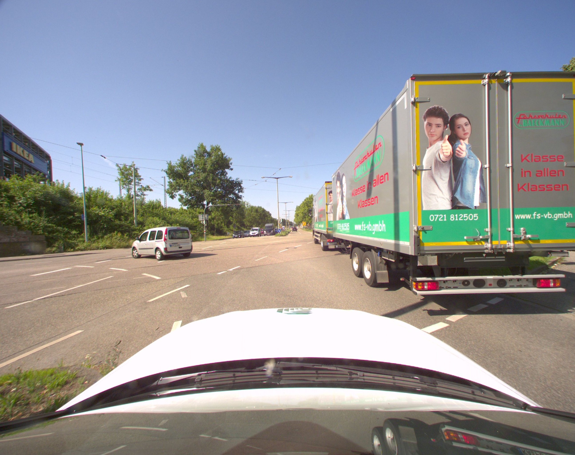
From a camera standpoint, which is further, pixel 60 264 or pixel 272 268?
pixel 60 264

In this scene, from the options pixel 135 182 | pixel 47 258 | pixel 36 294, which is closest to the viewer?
pixel 36 294

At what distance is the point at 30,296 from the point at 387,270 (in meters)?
9.28

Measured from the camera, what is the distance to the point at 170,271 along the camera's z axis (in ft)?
28.3

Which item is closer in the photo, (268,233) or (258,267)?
(258,267)

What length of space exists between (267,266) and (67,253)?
22136 mm

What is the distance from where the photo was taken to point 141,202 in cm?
3817

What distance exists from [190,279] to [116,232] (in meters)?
23.2

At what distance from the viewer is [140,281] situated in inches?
275

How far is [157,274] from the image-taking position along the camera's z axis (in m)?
7.97

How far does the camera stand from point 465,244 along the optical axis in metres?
2.92

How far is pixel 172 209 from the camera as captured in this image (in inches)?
2031

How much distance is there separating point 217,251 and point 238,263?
657 cm

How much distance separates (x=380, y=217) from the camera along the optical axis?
4.35 m

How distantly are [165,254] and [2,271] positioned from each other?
27.4 feet

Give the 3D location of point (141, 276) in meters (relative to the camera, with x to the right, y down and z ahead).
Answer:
(-5.54, 1.82, 7.96)

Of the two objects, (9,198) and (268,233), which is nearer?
(9,198)

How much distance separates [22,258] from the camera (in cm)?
1772

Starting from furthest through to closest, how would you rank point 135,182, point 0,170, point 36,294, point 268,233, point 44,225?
point 0,170, point 268,233, point 135,182, point 44,225, point 36,294

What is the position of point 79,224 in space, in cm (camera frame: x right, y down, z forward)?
(-2163, -23, 2193)

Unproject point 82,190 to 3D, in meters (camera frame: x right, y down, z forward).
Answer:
(-26.42, -4.44, 27.16)

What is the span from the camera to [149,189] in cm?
3266

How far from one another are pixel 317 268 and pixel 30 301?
7947mm
